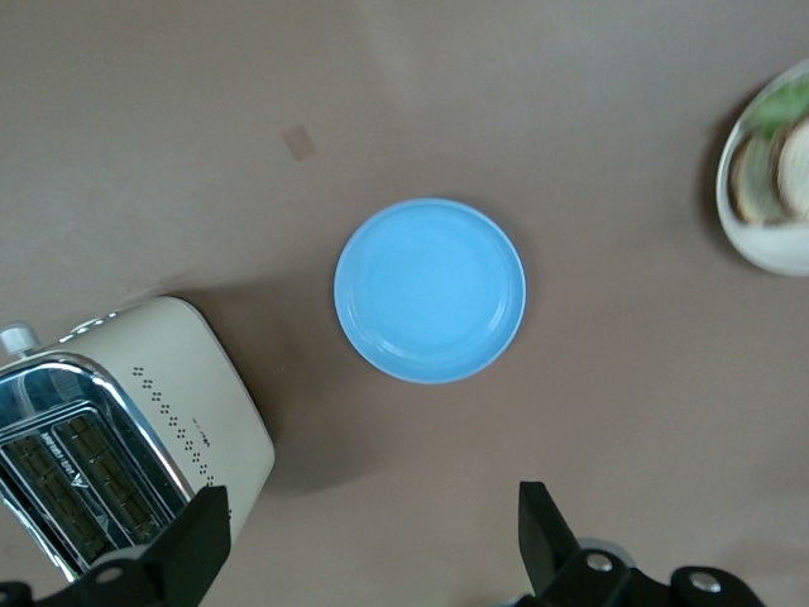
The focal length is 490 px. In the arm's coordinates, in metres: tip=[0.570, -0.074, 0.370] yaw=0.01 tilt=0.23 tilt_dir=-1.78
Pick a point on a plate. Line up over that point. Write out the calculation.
Plate: at (431, 277)
Spot straight below the gripper: (416, 258)
Offset right in the picture ≈ 0.016 m
Offset up in the picture ≈ -0.021 m
Picture right, in the arm's axes = (cos(yaw), sin(yaw)) = (cos(0.01), sin(0.01)) = (1.000, 0.010)
Picture up, in the arm's axes = (-sin(yaw), cos(yaw)) = (-0.010, 1.000)
Move = offset right × picture right + offset up × picture up = 0.016 × (1.000, 0.010) + (-0.021) × (-0.010, 1.000) = (0.016, -0.021) m
Goal = tip + move = (0.570, -0.074) + (0.016, -0.021) = (0.586, -0.095) m
Distance to move = √(0.016² + (-0.021)²) = 0.026 m
Lined up before moving (within 0.02 m)? 0.026 ≥ 0.02, so no
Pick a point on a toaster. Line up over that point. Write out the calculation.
Toaster: at (130, 416)
Spot straight below the gripper: (416, 258)
Offset right in the picture ≈ -0.224 m
Offset up in the picture ≈ -0.090 m
Picture right, in the arm's axes = (cos(yaw), sin(yaw)) = (cos(0.01), sin(0.01)) = (1.000, 0.010)
Picture up, in the arm's axes = (-sin(yaw), cos(yaw)) = (-0.010, 1.000)
Move = offset right × picture right + offset up × picture up = -0.224 × (1.000, 0.010) + (-0.090) × (-0.010, 1.000) = (-0.223, -0.092) m
Goal = tip + move = (0.570, -0.074) + (-0.223, -0.092) = (0.347, -0.166) m
Distance to move = √((-0.223)² + (-0.092)²) = 0.241 m
Lined up before moving (within 0.02 m)? 0.241 ≥ 0.02, so no
